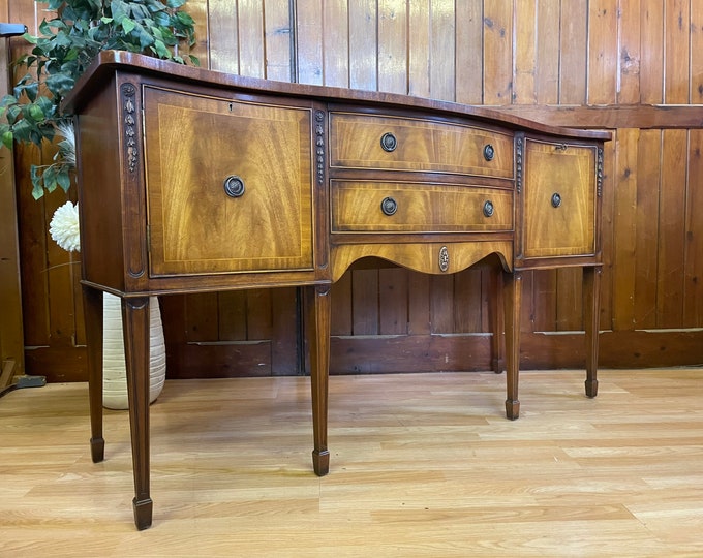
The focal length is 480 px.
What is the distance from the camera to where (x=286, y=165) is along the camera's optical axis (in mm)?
1035

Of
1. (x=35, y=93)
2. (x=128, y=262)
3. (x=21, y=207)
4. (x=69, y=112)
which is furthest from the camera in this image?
(x=21, y=207)

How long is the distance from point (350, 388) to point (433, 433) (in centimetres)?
49

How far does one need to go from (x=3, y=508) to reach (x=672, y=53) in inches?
107

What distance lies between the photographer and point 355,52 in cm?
191

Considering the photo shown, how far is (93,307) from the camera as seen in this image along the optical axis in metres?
1.21

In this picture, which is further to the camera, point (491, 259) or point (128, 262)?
point (491, 259)

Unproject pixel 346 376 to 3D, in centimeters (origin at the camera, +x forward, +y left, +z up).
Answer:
(197, 2, -40)

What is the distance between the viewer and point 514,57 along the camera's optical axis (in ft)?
6.43

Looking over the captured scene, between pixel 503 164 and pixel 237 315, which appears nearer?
pixel 503 164

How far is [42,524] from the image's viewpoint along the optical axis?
3.14 ft

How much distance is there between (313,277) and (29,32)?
5.35 ft

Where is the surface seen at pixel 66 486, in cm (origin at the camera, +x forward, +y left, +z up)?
(110, 66, -48)

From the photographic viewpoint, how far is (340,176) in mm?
1108

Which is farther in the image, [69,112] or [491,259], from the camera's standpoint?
[491,259]

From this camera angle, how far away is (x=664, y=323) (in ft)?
6.76

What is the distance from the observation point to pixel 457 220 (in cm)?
128

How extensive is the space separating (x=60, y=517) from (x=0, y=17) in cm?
184

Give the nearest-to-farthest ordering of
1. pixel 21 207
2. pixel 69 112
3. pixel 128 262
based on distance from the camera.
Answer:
pixel 128 262 → pixel 69 112 → pixel 21 207

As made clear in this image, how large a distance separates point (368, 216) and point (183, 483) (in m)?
0.76

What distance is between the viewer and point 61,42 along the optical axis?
141cm

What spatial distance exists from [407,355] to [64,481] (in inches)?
50.5

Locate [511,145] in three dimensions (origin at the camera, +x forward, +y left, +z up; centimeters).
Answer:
(139, -47, 39)
